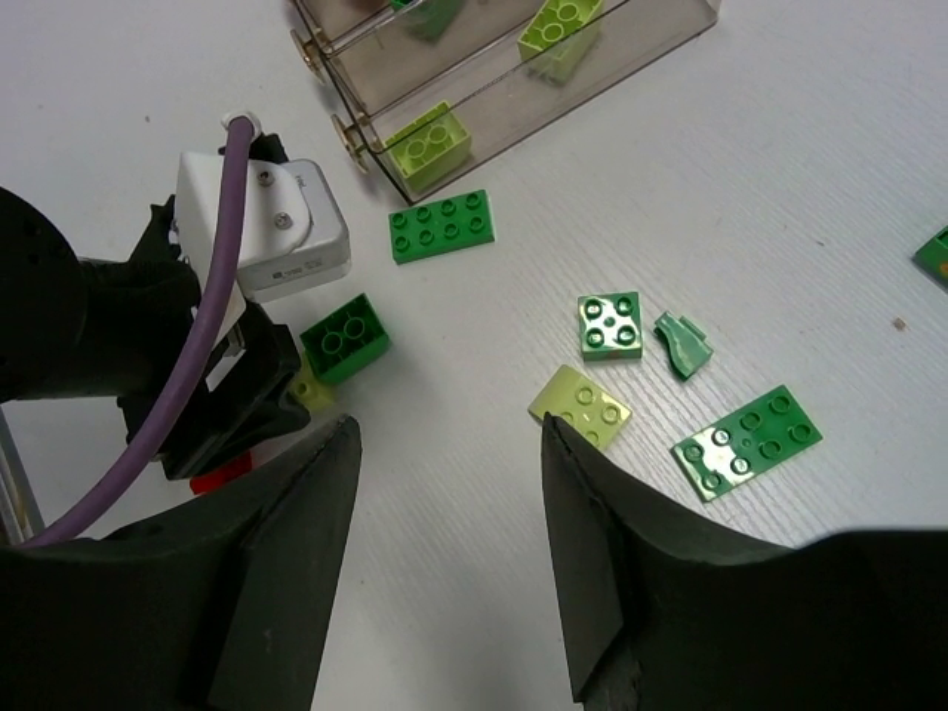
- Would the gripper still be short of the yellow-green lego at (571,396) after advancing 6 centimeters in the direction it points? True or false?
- True.
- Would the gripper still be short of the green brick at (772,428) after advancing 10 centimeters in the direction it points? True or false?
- False.
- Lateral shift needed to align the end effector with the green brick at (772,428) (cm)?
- My estimate is 15.2 centimeters right.
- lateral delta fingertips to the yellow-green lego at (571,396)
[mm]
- 56 millimeters right.
